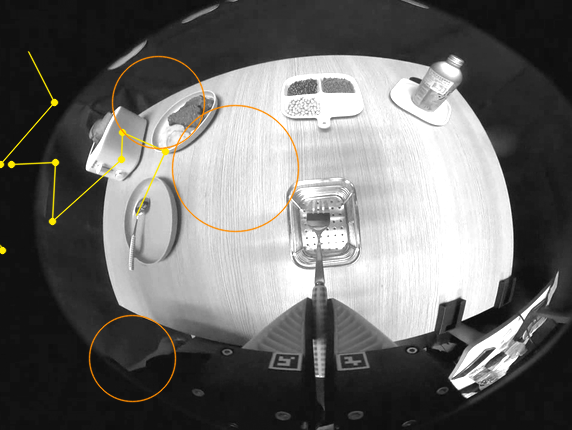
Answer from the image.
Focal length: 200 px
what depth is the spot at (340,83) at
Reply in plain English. Its depth is about 11.9in.
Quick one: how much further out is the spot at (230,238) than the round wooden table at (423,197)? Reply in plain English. Roughly 2.6in.
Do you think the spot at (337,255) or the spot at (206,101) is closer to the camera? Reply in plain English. The spot at (337,255) is in front.
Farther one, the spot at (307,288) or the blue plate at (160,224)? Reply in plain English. That's the blue plate at (160,224).
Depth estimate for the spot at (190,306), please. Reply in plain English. Close to 13.2in.
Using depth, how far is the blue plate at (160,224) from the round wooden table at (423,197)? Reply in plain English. About 19.9in apart.
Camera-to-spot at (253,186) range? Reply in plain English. Approximately 12.8in.
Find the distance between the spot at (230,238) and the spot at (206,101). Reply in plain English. About 14.8in apart.
